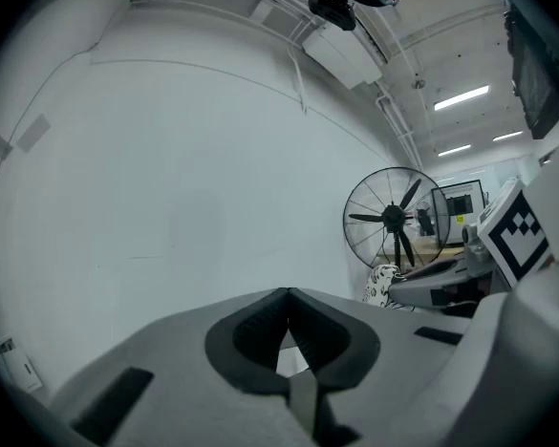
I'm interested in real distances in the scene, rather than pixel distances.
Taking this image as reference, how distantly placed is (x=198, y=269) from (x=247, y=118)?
0.848 metres

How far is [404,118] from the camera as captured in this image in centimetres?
174.0

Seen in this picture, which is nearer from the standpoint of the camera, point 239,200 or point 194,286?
point 194,286

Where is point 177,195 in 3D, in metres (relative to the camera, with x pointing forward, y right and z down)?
(0.520, -0.421, -0.113)

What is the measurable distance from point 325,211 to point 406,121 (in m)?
2.909

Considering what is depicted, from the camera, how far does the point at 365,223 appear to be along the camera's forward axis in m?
0.989

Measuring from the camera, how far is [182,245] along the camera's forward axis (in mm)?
513

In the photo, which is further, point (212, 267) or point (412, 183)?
point (412, 183)

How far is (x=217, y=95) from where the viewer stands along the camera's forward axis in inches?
25.06

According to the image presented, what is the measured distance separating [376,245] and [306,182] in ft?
2.224

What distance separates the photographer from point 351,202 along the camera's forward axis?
42.72 inches

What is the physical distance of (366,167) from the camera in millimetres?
1576

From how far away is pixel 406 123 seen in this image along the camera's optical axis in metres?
1.834

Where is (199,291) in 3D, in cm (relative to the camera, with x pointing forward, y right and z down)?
(52.1, -32.8, 28.0)

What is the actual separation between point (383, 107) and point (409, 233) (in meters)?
2.215

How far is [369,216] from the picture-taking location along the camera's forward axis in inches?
36.54

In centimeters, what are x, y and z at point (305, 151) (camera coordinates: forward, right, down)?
(97.4, 18.7, -53.0)

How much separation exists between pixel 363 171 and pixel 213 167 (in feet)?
5.327

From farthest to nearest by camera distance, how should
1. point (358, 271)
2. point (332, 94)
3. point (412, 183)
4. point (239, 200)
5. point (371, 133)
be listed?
1. point (371, 133)
2. point (332, 94)
3. point (358, 271)
4. point (412, 183)
5. point (239, 200)

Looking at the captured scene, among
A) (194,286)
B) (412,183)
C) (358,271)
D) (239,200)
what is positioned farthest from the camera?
(358,271)

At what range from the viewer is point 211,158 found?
611 mm

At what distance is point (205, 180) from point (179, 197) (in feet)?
0.454

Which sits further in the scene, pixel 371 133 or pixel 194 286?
pixel 371 133
